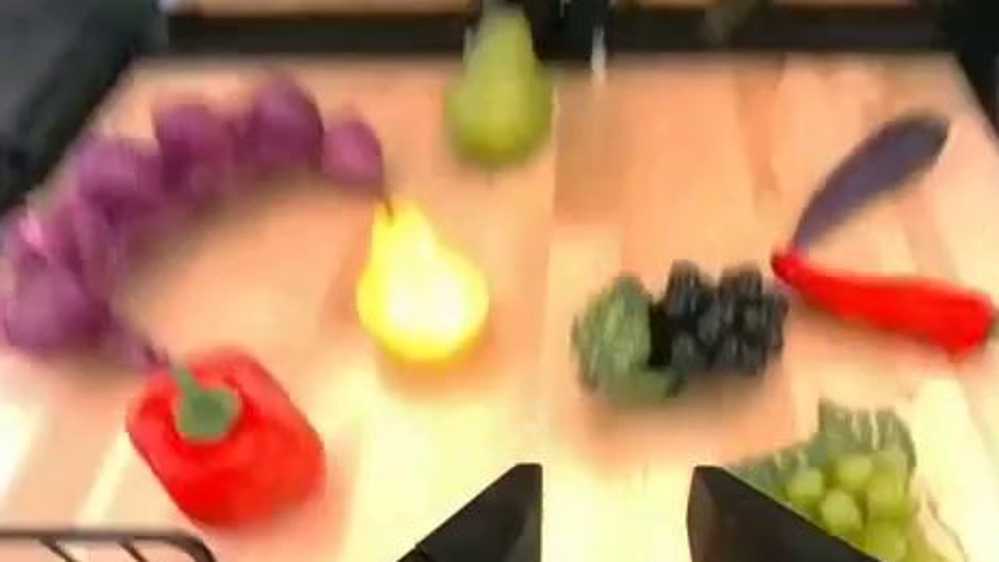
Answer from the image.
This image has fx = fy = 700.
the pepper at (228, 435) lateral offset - 0.16 m left
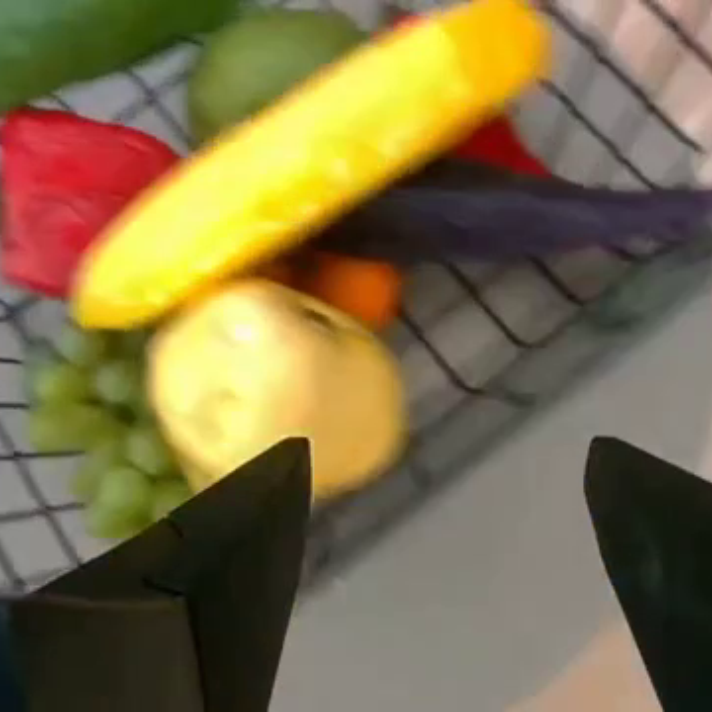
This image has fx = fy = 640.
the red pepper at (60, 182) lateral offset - 0.11 m left
